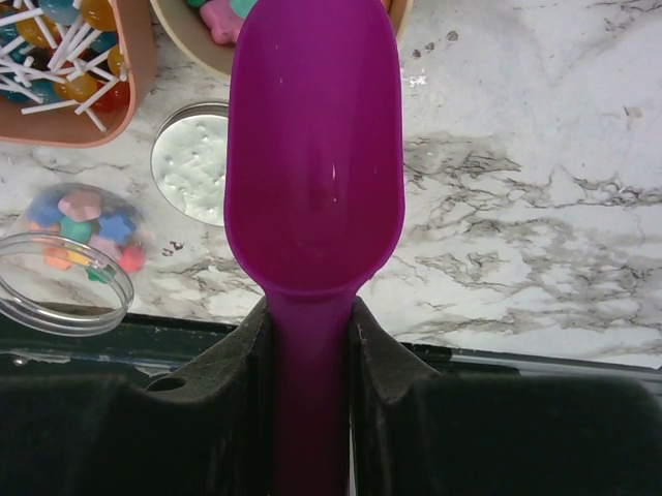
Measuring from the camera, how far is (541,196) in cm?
28.0

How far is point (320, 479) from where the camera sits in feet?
0.363

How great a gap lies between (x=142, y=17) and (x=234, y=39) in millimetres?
41

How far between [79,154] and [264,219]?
18.8cm

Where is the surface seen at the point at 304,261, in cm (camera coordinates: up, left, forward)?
(-0.3, 0.9, 12.5)

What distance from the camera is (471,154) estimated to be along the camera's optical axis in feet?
0.839

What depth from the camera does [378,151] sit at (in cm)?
13.3

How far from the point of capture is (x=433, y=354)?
422 mm

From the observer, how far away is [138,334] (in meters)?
0.386

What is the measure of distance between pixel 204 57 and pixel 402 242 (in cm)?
18.9

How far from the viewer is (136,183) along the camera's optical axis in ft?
0.870

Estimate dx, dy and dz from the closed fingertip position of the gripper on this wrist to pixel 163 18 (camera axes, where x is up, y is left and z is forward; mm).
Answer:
(112, 62, 10)

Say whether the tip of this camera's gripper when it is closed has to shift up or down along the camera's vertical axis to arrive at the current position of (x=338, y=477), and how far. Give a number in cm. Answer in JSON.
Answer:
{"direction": "down", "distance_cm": 4.4}

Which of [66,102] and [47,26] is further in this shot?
[66,102]

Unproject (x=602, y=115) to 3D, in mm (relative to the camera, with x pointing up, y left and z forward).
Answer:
(81, -160, 239)

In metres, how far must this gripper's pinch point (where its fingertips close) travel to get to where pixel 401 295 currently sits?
0.214

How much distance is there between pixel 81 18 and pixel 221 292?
0.716 ft

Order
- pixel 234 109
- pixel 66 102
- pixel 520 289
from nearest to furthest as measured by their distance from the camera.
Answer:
pixel 234 109
pixel 66 102
pixel 520 289

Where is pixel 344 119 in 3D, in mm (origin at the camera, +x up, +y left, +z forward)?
(45, -4, 137)

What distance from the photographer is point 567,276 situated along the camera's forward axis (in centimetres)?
34.1

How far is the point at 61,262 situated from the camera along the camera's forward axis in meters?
0.290

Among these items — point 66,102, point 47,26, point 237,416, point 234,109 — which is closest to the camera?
point 237,416

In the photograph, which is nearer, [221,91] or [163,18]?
[163,18]

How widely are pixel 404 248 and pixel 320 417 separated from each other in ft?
0.705

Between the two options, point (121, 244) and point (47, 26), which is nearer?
point (47, 26)

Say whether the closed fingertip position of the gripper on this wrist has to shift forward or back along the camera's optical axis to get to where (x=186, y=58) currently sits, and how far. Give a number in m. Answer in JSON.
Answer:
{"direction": "forward", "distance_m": 0.062}

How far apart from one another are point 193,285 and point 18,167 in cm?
14.3
